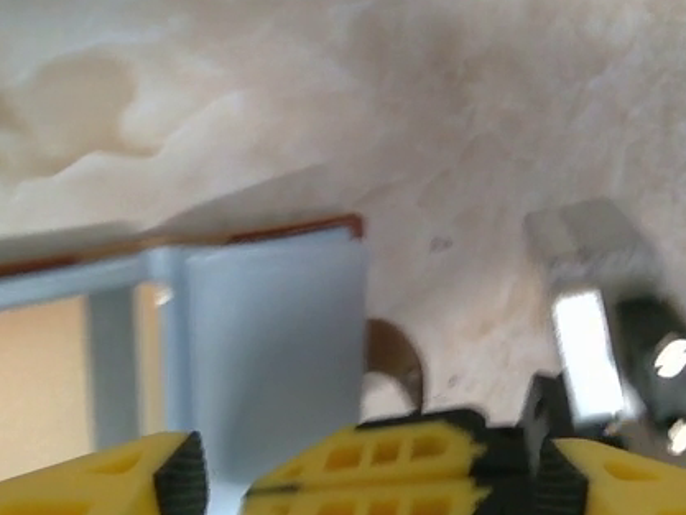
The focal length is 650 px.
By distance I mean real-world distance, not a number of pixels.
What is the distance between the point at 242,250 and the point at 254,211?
1.8cm

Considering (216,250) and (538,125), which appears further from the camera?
(538,125)

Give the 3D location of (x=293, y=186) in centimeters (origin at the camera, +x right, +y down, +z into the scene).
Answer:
(-1.6, -2.3, 20.7)

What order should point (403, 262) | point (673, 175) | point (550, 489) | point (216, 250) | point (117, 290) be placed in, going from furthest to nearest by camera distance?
1. point (673, 175)
2. point (403, 262)
3. point (216, 250)
4. point (117, 290)
5. point (550, 489)

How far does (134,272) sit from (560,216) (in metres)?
0.106

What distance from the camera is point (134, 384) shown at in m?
0.166

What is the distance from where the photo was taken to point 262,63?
188 millimetres

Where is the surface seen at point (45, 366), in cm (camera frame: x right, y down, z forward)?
(-6.7, 2.5, 15.0)

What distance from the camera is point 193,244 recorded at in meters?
0.185

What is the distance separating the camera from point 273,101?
19.4 cm

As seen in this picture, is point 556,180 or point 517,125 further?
point 556,180

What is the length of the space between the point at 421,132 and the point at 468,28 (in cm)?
4.9

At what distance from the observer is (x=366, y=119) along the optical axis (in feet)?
0.736

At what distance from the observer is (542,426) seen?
0.574 ft

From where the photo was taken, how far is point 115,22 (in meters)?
0.156

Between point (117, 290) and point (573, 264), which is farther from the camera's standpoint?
point (117, 290)

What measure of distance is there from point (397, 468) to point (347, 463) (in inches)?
0.76

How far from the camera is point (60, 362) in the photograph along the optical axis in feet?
0.498

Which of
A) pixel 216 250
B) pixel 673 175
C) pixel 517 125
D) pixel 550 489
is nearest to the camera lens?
pixel 550 489

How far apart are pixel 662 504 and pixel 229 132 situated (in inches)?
5.80

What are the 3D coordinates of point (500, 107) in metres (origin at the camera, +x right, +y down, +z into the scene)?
(0.071, -0.067, 0.284)

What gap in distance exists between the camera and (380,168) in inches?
9.24
